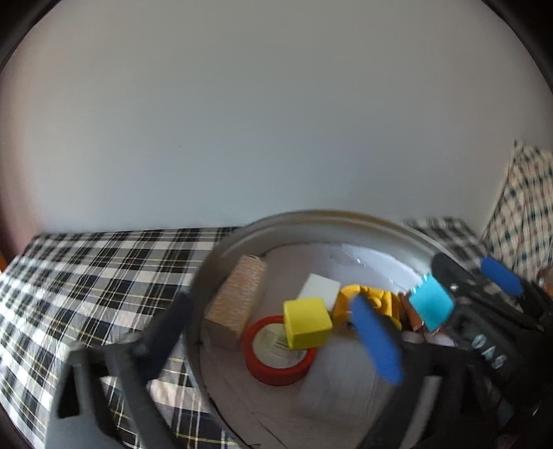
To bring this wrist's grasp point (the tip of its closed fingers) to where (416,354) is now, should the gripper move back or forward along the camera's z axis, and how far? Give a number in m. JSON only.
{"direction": "back", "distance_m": 0.074}

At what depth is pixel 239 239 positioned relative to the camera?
208 millimetres

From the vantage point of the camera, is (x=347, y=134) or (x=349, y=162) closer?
(x=347, y=134)

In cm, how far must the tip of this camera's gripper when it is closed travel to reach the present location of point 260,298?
6.2

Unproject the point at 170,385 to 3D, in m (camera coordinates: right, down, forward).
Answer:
(-0.082, 0.124, 0.128)

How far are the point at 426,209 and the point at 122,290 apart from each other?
0.559 meters

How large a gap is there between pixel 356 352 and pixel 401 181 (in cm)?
31.8

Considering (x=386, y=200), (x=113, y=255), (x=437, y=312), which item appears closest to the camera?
(x=437, y=312)

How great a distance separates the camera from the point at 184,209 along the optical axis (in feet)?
1.079

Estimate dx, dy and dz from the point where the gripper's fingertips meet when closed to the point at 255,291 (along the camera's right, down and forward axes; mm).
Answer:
(-11, 10, 36)

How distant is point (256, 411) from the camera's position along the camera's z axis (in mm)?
114

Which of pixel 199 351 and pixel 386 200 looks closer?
pixel 199 351

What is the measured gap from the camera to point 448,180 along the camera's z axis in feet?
1.067

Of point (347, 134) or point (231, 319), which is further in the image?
point (347, 134)

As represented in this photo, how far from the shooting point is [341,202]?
34.2 centimetres

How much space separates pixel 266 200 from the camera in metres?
0.331

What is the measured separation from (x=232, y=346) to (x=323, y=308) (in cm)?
7.6

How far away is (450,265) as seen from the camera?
0.105 metres

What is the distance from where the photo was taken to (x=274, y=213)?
344 millimetres

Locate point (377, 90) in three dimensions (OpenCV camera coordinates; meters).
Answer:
(0.166, -0.225, 0.238)

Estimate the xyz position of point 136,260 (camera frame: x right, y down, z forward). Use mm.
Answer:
(-195, 36, 263)

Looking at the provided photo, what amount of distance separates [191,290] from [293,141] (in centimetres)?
24.5

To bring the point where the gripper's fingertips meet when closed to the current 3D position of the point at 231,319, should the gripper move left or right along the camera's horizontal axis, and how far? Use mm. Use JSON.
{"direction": "left", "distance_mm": 27}

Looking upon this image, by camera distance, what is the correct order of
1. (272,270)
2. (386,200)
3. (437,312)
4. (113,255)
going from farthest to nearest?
(386,200) → (113,255) → (272,270) → (437,312)

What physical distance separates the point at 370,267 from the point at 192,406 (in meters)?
0.247

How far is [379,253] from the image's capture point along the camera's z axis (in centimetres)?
25.3

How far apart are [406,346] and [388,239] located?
207mm
